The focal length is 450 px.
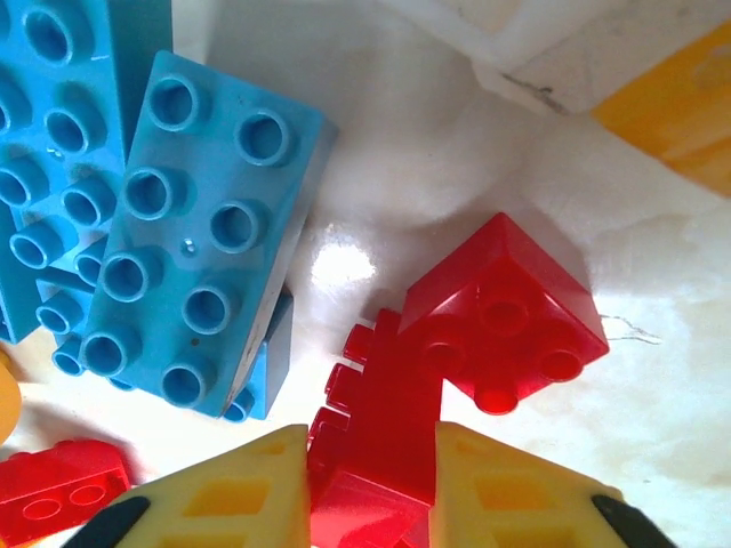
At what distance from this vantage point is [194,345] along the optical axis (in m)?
0.087

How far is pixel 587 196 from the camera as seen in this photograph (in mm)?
93

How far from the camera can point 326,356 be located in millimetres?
134

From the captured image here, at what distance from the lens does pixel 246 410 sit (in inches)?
4.66

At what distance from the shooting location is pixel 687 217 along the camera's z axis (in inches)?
3.56

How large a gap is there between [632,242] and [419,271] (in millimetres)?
47

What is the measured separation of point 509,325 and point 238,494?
0.185 ft

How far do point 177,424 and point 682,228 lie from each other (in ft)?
0.562

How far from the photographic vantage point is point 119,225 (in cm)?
8.3

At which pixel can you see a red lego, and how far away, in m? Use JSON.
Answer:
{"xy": [384, 424], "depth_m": 0.089}

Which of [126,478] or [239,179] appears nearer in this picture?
[239,179]

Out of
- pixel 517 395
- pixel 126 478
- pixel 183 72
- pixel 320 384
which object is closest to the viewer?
pixel 183 72

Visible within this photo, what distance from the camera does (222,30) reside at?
0.294 ft

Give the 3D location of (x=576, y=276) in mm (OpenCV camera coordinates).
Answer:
(48, 0, 103)

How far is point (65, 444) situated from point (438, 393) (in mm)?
175

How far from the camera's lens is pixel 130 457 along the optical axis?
19.2 centimetres

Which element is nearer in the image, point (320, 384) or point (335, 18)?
point (335, 18)

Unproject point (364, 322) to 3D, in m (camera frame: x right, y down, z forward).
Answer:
(0.000, 0.012, 0.123)
